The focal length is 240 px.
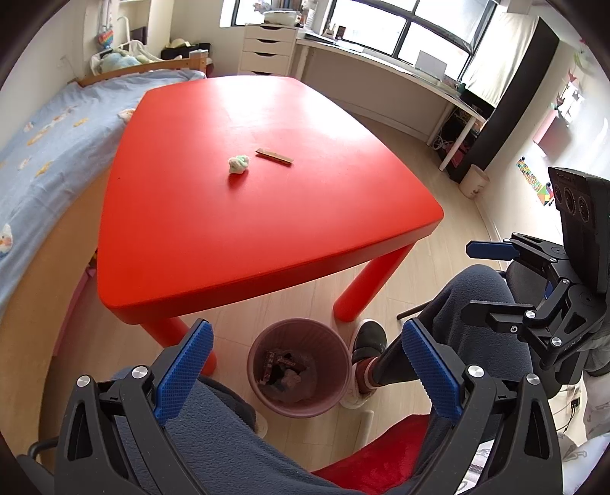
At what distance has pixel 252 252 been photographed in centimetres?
23.0

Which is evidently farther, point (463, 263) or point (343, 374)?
point (463, 263)

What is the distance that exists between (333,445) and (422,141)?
7.770 ft

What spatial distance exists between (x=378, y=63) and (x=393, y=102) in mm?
727

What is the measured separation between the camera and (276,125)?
0.395 m

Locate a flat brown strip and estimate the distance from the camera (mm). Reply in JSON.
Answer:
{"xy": [274, 157], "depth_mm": 326}

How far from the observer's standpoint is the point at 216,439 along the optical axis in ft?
0.385

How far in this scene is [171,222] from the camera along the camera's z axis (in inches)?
8.92

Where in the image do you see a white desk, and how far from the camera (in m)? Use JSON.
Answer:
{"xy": [402, 72], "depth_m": 1.029}

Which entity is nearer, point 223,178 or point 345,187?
point 223,178

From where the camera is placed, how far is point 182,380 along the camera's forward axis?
0.245 feet

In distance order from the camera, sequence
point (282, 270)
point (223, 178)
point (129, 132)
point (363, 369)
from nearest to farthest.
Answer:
1. point (282, 270)
2. point (223, 178)
3. point (129, 132)
4. point (363, 369)

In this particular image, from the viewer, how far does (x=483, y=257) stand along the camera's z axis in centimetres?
18.9

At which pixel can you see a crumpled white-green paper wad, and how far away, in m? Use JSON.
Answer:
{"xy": [238, 164], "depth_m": 0.278}

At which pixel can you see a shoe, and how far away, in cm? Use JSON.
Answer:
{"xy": [368, 337], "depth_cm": 64.7}

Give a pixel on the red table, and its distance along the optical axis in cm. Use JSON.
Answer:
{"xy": [213, 236], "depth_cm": 22.9}

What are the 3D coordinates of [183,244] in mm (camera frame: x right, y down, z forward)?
(-126, -14, 216)

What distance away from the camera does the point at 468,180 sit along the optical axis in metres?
1.412

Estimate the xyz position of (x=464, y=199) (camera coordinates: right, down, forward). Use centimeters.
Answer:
(117.8, -44.2, 145.0)

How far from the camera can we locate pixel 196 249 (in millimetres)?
217

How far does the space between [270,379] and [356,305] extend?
30.9 centimetres

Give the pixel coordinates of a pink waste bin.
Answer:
(263, 392)

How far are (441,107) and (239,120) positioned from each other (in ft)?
6.853
